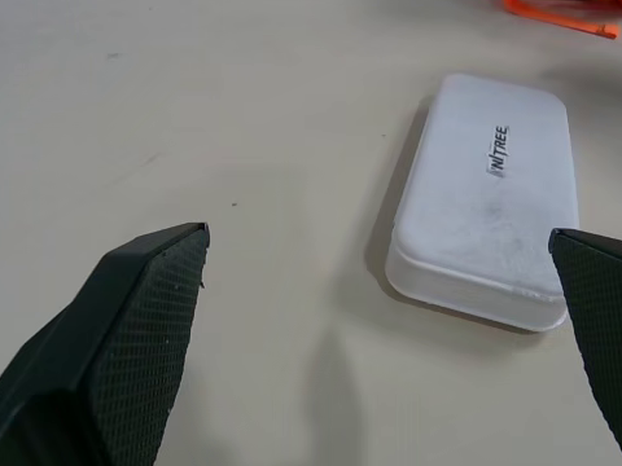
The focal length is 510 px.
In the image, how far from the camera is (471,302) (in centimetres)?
19.7

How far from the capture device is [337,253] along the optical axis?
240 millimetres

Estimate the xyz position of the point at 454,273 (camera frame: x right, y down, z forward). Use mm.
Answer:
(55, 16, 193)

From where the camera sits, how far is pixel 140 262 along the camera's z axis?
77mm

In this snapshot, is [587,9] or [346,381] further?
[587,9]

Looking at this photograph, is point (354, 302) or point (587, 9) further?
point (587, 9)

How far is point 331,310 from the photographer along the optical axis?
0.714 feet

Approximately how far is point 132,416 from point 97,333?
1.3 cm

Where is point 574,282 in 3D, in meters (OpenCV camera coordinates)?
(0.048, 0.009, 0.090)

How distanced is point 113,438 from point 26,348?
1.5 cm

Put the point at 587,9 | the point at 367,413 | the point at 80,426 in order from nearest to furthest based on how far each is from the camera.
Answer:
the point at 80,426 < the point at 367,413 < the point at 587,9

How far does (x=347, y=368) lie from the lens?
7.84 inches

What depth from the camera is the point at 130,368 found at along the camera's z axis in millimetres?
70

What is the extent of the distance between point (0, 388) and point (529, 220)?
0.638 feet

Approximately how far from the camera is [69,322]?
67mm

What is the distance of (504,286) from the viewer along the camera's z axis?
0.19 metres

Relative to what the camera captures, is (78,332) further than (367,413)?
No

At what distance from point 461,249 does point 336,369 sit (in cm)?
6.7

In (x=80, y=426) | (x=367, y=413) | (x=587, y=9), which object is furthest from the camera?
(x=587, y=9)

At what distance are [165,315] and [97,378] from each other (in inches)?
0.81

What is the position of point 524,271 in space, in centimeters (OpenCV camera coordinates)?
(8.0, 1.4, 18.7)

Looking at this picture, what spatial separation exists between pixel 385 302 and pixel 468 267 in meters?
0.04

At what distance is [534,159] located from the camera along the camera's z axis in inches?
9.42
